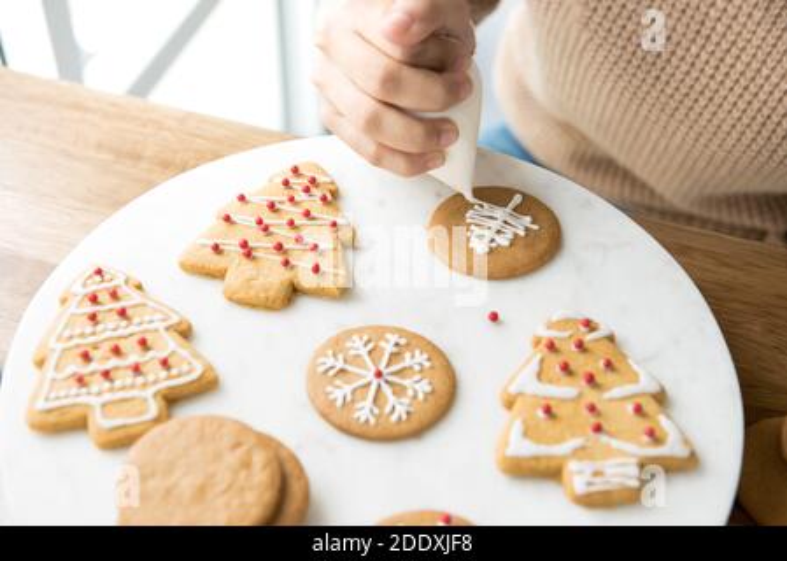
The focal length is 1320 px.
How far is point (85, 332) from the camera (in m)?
0.68
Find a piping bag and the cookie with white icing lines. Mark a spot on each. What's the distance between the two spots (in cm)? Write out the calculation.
Piping bag: pixel (465, 142), depth ≈ 73.0 cm
Cookie with white icing lines: pixel (588, 416), depth ≈ 65.8 cm
Gap in the image plane ≈ 15.5 cm
Depth gap = 73.0 - 65.8 = 7.2 cm
Straight-line distance = sqrt(gap in the image plane^2 + depth gap^2) = sqrt(15.5^2 + 7.2^2) = 17.1 cm
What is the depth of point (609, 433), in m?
0.65
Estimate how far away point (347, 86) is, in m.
0.73
